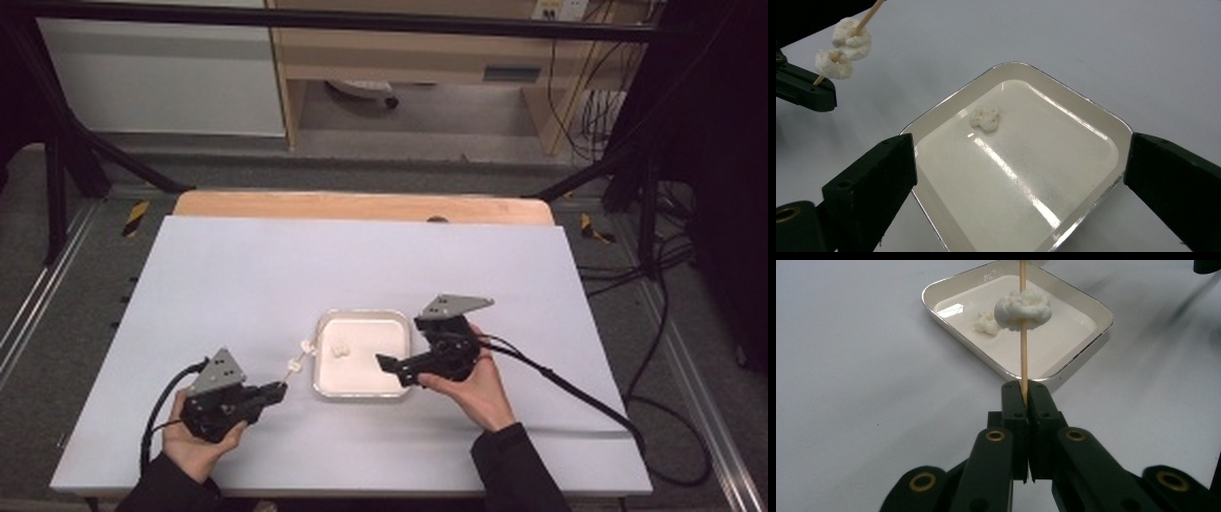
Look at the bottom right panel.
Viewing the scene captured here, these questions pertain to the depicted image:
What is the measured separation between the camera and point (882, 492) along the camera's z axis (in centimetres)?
12.6

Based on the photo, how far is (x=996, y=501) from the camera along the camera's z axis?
47 millimetres

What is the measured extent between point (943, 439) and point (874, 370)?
8.0cm

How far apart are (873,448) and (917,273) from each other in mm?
211

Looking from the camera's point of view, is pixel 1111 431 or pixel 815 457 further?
pixel 1111 431

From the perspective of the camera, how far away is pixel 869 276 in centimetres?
24.8

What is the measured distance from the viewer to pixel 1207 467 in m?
0.162

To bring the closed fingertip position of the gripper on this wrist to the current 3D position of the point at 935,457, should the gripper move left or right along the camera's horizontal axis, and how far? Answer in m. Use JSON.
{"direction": "left", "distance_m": 0.049}

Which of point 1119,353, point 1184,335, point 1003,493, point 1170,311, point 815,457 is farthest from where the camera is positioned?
point 1170,311

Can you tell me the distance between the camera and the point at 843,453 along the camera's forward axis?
13.6 cm

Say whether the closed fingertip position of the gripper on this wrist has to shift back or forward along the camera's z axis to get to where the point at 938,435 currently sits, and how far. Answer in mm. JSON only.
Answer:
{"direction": "forward", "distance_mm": 37}

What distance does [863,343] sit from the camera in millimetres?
189

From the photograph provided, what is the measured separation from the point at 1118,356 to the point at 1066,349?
5.4cm

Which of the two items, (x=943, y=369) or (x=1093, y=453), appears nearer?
(x=1093, y=453)

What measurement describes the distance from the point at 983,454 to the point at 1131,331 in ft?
0.834

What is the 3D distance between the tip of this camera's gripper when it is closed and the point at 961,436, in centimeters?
5.7

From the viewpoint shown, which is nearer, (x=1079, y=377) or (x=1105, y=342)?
(x=1079, y=377)

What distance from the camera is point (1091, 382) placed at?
19.6 cm

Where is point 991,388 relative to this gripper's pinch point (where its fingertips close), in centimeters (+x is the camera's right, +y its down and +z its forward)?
(-1.5, -0.6, 6.5)

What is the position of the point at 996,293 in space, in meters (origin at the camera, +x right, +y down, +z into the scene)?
(-0.003, -0.103, 0.254)

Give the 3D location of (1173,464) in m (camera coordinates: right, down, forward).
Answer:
(0.124, 0.055, 0.160)

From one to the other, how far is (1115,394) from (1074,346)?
59 millimetres

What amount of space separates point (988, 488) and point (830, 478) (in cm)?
12.4

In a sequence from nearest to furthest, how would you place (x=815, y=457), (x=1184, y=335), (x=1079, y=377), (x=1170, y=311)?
(x=815, y=457) → (x=1079, y=377) → (x=1184, y=335) → (x=1170, y=311)

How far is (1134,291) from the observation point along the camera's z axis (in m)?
0.308

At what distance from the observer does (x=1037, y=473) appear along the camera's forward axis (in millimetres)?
73

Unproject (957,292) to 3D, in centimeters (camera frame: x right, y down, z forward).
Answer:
(-4.3, -9.9, 24.2)
